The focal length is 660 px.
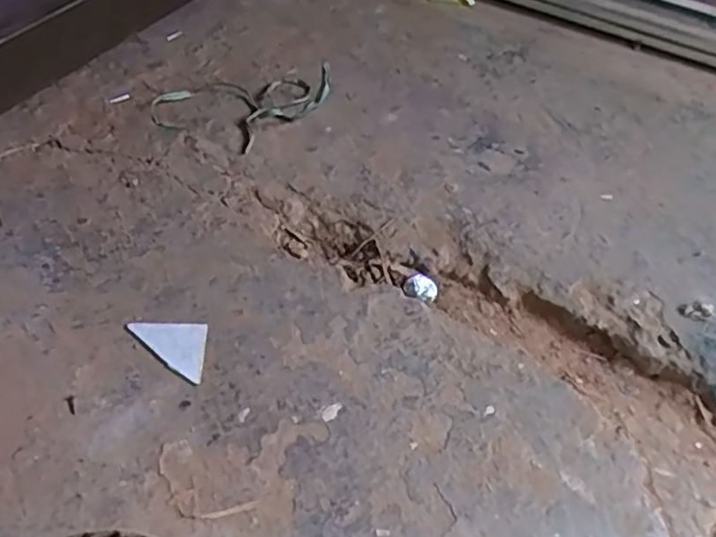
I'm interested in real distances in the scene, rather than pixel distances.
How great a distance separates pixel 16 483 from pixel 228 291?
347mm

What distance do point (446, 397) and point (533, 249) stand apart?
0.29 m

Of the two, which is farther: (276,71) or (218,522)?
(276,71)

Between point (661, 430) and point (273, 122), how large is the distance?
2.483 ft

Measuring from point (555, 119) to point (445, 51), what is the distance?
0.28 metres

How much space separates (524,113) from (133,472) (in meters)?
0.92

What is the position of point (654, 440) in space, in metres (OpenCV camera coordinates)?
(0.357, 0.208, 0.835)

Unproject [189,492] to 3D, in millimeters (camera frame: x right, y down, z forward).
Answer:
(-186, 246, 717)

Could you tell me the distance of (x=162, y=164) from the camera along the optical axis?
3.441 ft

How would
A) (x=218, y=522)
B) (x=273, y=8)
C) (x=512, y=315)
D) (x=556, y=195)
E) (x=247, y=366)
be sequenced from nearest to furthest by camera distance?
1. (x=218, y=522)
2. (x=247, y=366)
3. (x=512, y=315)
4. (x=556, y=195)
5. (x=273, y=8)

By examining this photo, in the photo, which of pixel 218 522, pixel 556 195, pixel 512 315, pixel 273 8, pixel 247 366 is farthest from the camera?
pixel 273 8

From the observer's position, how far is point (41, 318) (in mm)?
853

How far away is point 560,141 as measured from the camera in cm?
119.4

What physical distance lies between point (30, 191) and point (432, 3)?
1.01 meters

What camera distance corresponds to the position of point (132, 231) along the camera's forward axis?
0.96 m

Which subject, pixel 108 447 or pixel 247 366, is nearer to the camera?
pixel 108 447

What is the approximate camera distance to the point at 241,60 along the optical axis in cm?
128.5

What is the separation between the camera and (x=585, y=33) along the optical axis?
1.48 meters

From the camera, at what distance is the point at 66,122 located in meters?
1.14

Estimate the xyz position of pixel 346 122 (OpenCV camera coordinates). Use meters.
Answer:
(-0.022, -0.259, 1.175)

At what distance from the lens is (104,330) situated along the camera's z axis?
848mm

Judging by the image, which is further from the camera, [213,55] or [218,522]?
[213,55]

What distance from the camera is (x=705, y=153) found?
121.9 cm
